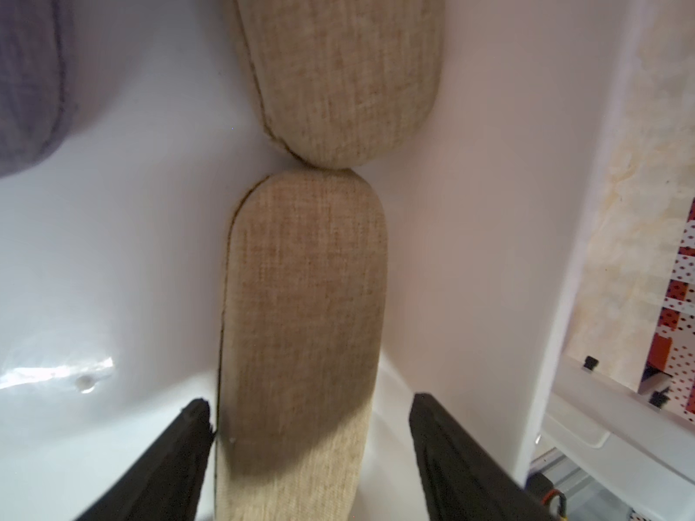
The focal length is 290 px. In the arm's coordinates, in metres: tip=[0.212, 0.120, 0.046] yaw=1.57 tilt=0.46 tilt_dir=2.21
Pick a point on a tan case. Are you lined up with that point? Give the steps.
Tan case: at (304, 294)
Spot straight below the gripper: (301, 410)
Gap right in the picture ~ 0.001 m
Gap up in the picture ~ 0.039 m
Picture right, in the arm's axes = (cos(yaw), sin(yaw)) = (cos(1.57), sin(1.57)) = (0.001, 1.000)
Picture up, in the arm's axes = (-sin(yaw), cos(yaw)) = (-1.000, 0.001)
Move = gap right * picture right + gap up * picture up = 0.001 * (0.001, 1.000) + 0.039 * (-1.000, 0.001) = (-0.039, 0.001) m
Target = tip + move = (0.212, 0.120) + (-0.039, 0.001) = (0.173, 0.121) m
Length of the move = sqrt((-0.039)**2 + 0.001**2) = 0.039 m
Lined up (within 0.02 m)? 0.039 >= 0.02, so no
